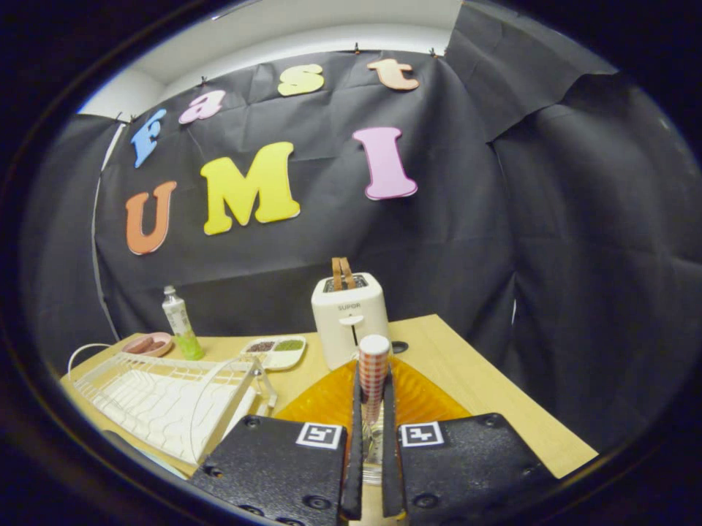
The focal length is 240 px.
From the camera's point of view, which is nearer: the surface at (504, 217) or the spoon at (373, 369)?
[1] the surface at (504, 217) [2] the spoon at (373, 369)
[2] the spoon at (373, 369)

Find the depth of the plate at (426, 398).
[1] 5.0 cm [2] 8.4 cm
[2] 8.4 cm

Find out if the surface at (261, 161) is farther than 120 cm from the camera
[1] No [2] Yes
[1] No

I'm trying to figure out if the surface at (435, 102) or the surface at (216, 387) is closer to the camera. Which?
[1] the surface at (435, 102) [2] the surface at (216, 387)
[2] the surface at (216, 387)

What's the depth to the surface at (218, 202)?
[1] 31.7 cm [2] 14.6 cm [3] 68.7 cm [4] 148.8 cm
[3] 68.7 cm

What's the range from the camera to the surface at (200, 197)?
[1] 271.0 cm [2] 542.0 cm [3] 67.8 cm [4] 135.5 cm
[3] 67.8 cm

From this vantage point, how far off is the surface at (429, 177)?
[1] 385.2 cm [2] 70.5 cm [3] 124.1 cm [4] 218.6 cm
[2] 70.5 cm

